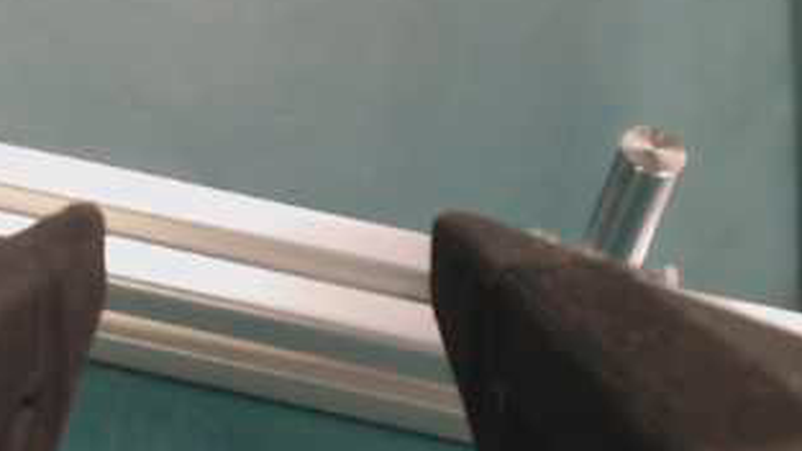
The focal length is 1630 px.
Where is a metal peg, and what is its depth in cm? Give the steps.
Position in the image: (646, 167)
Edges: (606, 180), (667, 206)
Span in pixels = √((667 - 606)² + (206 - 180)²) = 66 px
Physical span ≈ 1.2 cm
Depth = focal length × physical span / span in pixels = 1630 × 1.2 / 66 = 29.6 cm
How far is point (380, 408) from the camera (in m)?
0.34
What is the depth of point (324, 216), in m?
0.35
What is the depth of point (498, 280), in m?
0.13
